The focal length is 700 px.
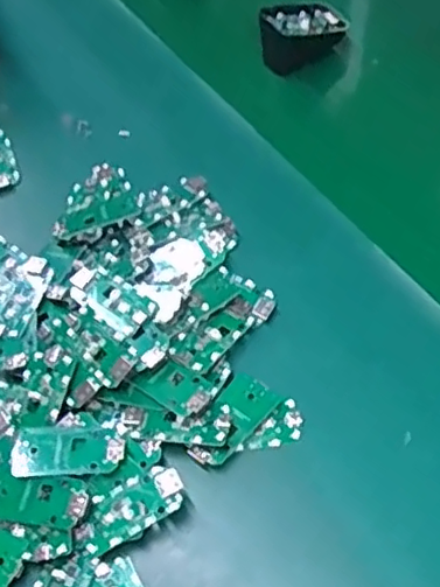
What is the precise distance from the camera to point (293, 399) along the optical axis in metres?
0.428

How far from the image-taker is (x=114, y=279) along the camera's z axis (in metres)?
0.476

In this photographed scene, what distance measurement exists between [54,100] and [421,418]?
1.284 feet

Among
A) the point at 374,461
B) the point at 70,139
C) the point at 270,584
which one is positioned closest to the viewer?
the point at 270,584

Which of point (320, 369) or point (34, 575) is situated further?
point (320, 369)

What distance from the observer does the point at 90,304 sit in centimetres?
46.2

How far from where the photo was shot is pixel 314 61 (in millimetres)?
632

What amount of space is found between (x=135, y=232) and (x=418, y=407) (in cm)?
22.6

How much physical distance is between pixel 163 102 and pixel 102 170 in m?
0.105

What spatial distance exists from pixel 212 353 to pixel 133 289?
7.1 cm

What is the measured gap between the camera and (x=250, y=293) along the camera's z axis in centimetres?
47.7

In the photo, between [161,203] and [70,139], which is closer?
[161,203]

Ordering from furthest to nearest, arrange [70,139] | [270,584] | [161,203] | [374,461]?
[70,139]
[161,203]
[374,461]
[270,584]

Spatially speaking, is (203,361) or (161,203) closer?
(203,361)

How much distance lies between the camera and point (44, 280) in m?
0.494

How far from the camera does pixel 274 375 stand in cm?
43.8

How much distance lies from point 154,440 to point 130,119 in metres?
0.298

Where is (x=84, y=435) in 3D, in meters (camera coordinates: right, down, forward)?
(-0.080, 0.084, 0.412)

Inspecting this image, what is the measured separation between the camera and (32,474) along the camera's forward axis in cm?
39.8

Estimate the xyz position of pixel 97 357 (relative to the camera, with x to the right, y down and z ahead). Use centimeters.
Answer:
(-7.7, 4.1, 44.3)

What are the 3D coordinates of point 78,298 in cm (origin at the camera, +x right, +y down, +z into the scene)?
(-9.3, 0.4, 47.5)

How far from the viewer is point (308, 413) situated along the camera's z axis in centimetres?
42.4
